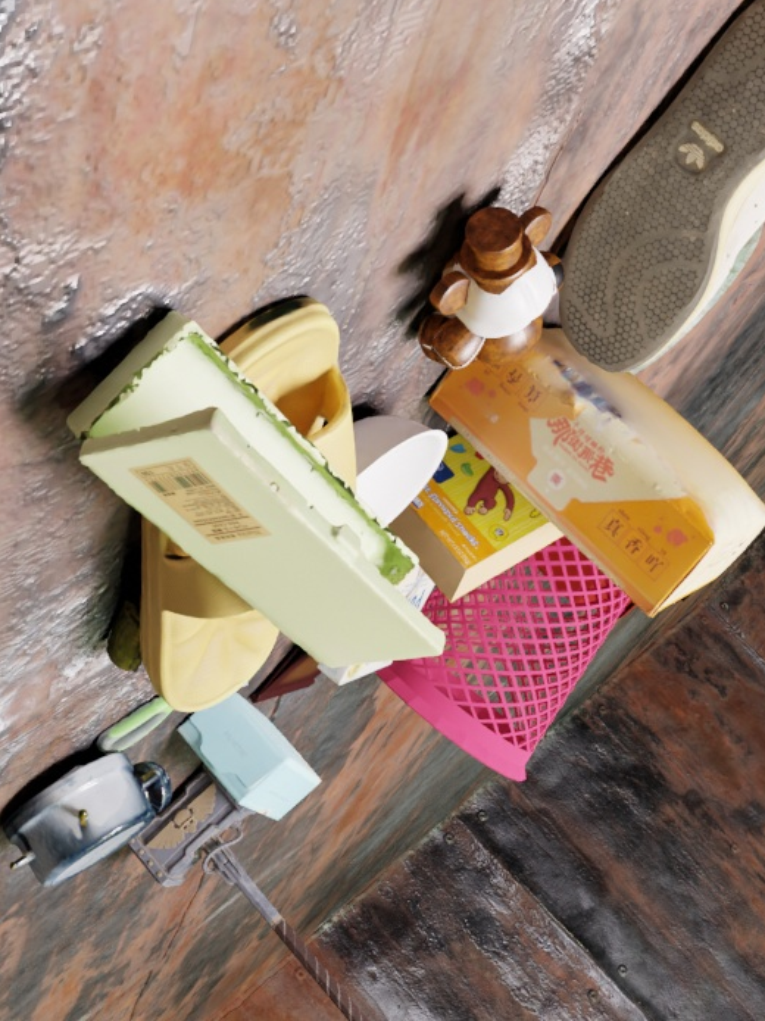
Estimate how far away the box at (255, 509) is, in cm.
58.3
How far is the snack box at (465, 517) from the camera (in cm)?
92.2
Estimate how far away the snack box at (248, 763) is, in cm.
105.3
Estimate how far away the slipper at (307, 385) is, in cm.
67.1
